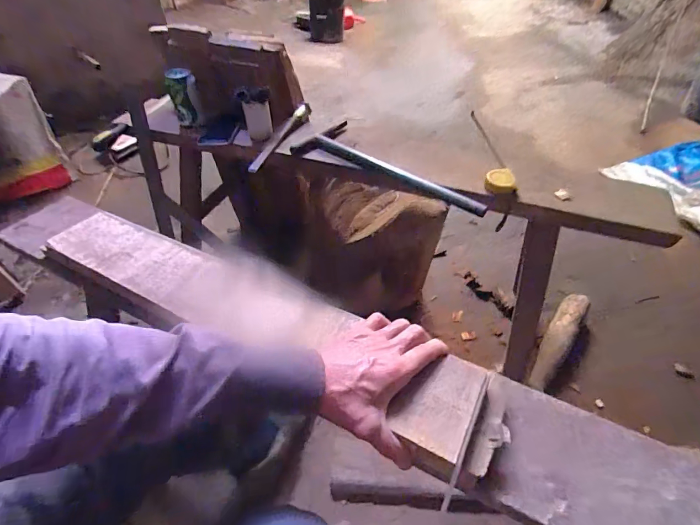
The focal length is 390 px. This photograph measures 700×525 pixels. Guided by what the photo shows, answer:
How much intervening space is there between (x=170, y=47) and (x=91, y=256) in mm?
626

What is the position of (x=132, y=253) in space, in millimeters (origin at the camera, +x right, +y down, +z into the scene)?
(-313, -12, 558)

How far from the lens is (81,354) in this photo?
0.29 meters

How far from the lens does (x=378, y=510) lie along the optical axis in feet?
2.49

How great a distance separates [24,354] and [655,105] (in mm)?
2650

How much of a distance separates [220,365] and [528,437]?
1.049 feet

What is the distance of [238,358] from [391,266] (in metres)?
0.69

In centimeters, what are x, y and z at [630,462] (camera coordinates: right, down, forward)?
(28.1, 20.1, 38.9)

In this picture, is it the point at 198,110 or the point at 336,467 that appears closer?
the point at 336,467

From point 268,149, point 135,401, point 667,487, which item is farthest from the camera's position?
point 268,149

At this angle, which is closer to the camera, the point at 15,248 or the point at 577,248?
the point at 15,248

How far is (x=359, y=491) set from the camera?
0.76m

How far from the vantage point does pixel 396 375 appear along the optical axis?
0.38 metres

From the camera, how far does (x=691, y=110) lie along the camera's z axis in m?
1.93

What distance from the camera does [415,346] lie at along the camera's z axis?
1.354 ft

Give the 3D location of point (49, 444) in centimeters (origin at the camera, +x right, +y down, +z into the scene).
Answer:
(-21.6, 13.2, 28.0)

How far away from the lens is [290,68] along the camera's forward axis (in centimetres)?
90.6

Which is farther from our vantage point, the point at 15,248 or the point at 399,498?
the point at 399,498

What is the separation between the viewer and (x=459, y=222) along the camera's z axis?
1.44 m

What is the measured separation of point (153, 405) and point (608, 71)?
114.22 inches

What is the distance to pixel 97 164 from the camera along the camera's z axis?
5.235 ft

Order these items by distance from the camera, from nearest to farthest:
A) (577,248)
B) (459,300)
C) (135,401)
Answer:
(135,401) < (459,300) < (577,248)

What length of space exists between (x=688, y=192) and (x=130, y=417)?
181.6 centimetres
